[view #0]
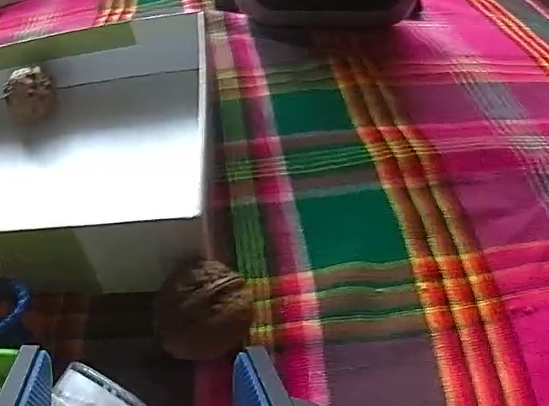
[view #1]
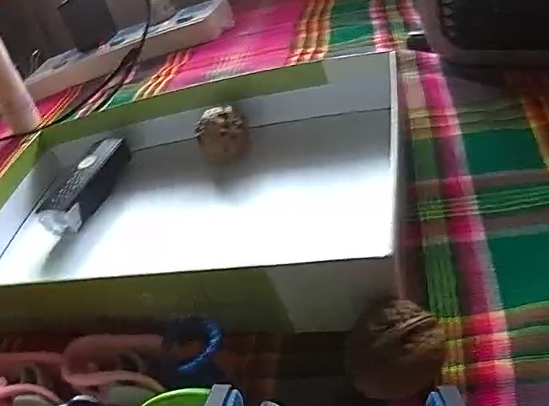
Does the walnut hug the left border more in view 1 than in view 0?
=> No.
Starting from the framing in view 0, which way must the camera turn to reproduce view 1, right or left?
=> Left.
